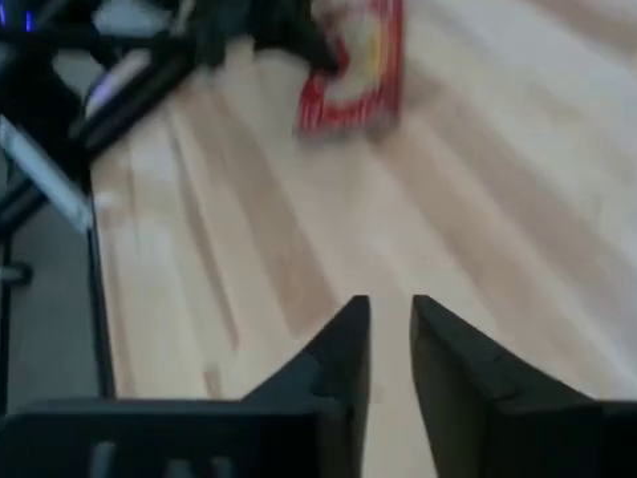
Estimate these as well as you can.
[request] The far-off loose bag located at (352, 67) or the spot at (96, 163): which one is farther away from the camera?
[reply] That's the spot at (96, 163).
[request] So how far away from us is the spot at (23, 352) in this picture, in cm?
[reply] The spot at (23, 352) sits about 198.3 centimeters away.
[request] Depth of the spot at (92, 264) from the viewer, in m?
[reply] About 0.510 meters from the camera.
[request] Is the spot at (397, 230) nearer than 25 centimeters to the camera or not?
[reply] Nope.
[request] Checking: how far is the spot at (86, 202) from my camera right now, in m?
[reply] Maybe 0.562 meters.
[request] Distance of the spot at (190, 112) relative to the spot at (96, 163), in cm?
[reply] roughly 16.9 centimeters
